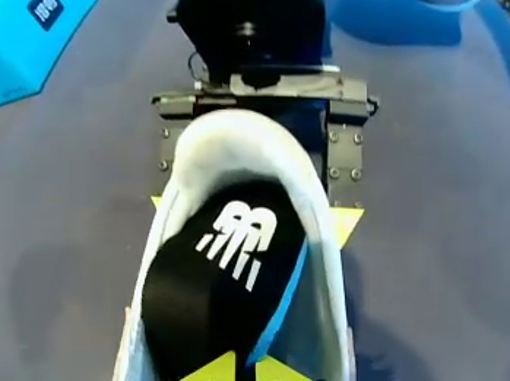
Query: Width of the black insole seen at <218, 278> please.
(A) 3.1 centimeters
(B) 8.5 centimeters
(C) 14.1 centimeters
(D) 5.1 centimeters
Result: (D)
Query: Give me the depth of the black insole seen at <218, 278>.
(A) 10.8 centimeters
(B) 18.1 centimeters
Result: (A)
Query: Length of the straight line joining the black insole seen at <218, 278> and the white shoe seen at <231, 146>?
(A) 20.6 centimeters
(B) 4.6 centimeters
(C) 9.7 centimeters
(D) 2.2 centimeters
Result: (B)
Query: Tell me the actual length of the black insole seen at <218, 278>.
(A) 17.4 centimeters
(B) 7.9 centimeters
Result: (B)
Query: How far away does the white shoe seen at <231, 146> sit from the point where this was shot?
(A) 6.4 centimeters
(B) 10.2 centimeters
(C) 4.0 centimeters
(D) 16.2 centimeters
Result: (B)
